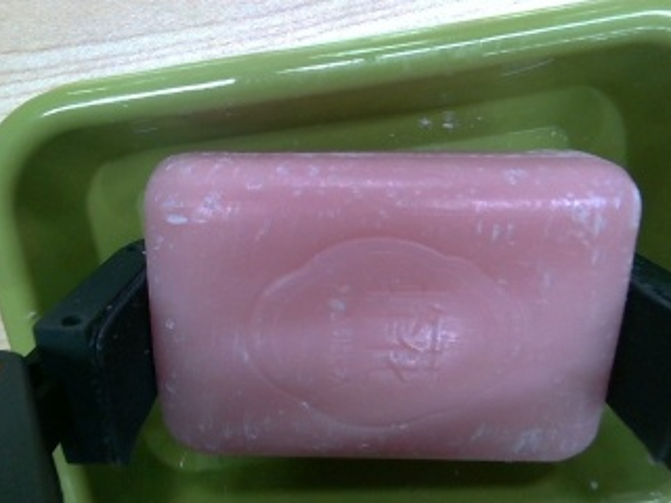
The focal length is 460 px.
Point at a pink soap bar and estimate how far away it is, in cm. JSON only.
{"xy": [386, 288], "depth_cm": 6.6}
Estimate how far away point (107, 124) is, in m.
0.073
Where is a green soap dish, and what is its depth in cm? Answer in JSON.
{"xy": [621, 80], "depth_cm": 7.9}
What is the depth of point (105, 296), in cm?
7.0
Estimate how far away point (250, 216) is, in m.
0.064
